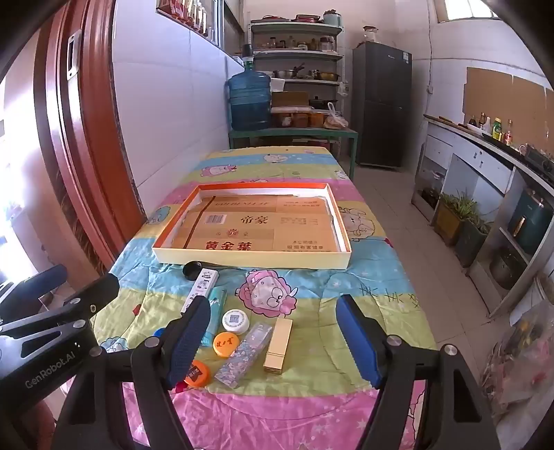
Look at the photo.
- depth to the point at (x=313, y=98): 79 in.
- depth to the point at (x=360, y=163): 83 in.
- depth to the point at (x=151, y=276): 11 in.
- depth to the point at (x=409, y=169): 79 in.
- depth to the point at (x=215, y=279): 11 in.
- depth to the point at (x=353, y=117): 76 in.
